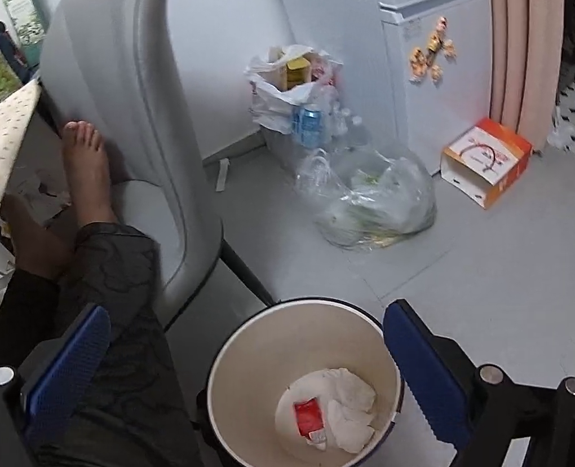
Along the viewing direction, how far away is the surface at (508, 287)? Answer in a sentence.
From where the picture was taken, the surface at (508, 287) is about 30.8 in away.
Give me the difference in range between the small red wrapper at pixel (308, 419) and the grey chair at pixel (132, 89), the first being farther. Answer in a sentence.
Measured from the camera, the small red wrapper at pixel (308, 419) sits behind the grey chair at pixel (132, 89) by 7.6 in.
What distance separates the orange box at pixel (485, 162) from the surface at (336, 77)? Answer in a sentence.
The straight-line distance between the orange box at pixel (485, 162) and the surface at (336, 77) is 20.7 in.
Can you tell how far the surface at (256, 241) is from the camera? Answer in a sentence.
The surface at (256, 241) appears at a camera distance of 42.8 in.
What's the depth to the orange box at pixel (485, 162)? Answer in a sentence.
Measured from the camera, the orange box at pixel (485, 162) is 35.8 in away.
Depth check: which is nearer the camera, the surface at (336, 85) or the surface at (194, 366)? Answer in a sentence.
Looking at the surface at (336, 85) and the surface at (194, 366), the camera sits closer to the surface at (194, 366).
